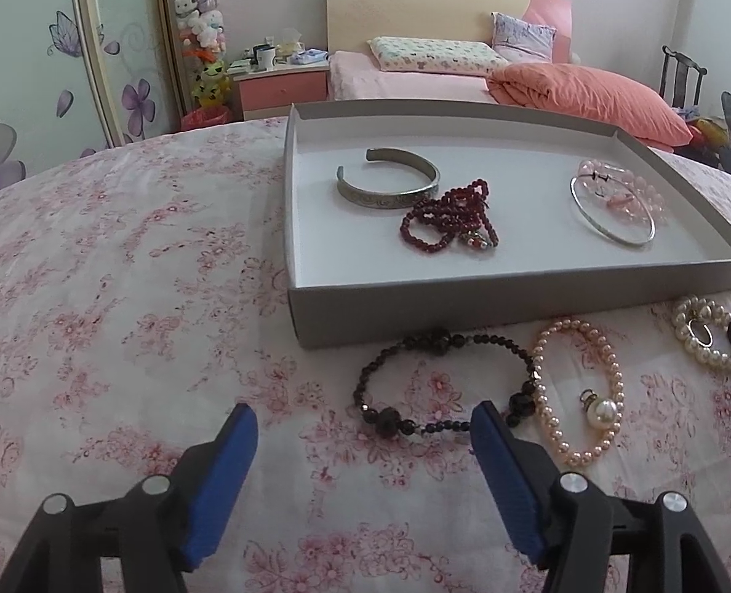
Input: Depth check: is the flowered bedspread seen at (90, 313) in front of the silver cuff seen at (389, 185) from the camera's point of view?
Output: Yes.
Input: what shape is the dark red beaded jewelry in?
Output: it's bunched up in a loose, tangled pile.
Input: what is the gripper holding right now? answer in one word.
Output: nothing
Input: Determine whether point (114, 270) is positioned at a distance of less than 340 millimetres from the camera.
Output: Yes.
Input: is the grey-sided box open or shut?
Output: it's open, with no lid on it.
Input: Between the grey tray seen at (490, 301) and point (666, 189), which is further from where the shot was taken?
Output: Point (666, 189).
